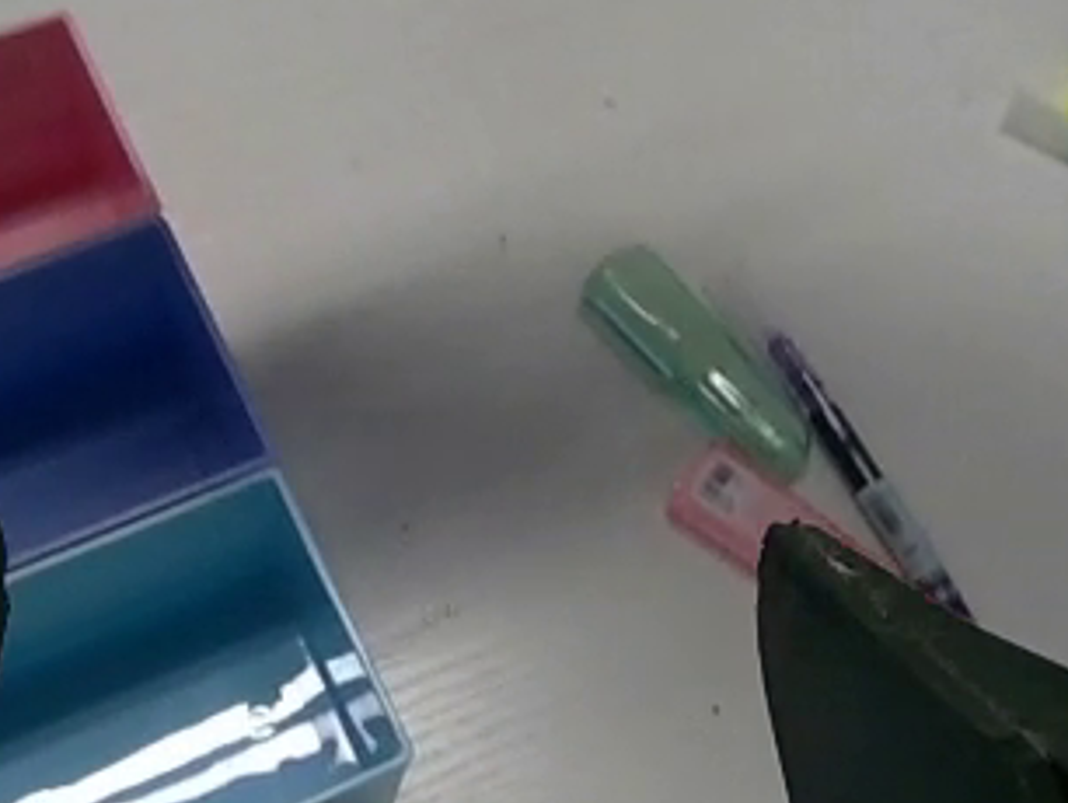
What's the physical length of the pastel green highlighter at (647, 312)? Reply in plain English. The estimate for the length of the pastel green highlighter at (647, 312) is 85 millimeters.
